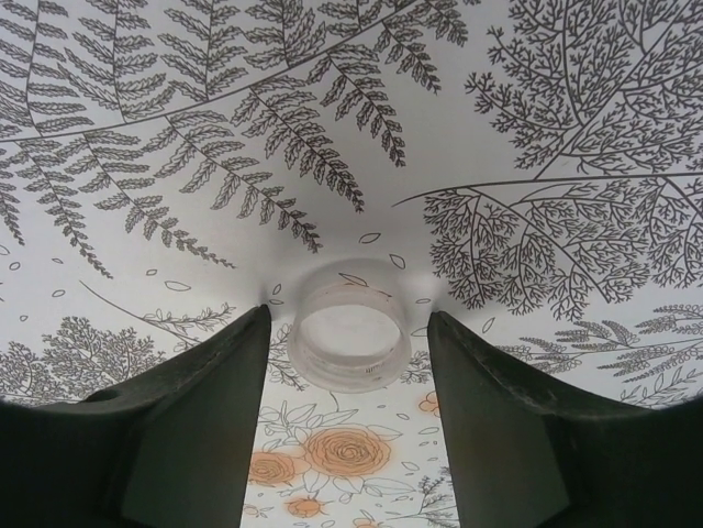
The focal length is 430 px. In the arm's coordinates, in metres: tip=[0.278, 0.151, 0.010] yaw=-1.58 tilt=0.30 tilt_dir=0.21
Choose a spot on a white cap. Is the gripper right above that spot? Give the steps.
White cap: at (349, 336)
Where the gripper would land: (348, 316)
Gap right in the picture ~ 0.001 m
Gap up in the picture ~ -0.009 m
Picture right, in the arm's axes = (cos(yaw), sin(yaw)) = (cos(-1.58), sin(-1.58)) = (-0.009, -1.000)
Picture up, in the arm's axes = (-sin(yaw), cos(yaw)) = (1.000, -0.009)
Move = gap right * picture right + gap up * picture up = 0.001 * (-0.009, -1.000) + (-0.009) * (1.000, -0.009) = (-0.009, -0.001) m
Goal = tip + move = (0.278, 0.151) + (-0.009, -0.001) = (0.269, 0.150) m
Length of the move = sqrt((-0.009)**2 + (-0.001)**2) = 0.009 m
Lined up (within 0.02 m)? 0.009 < 0.02, so yes
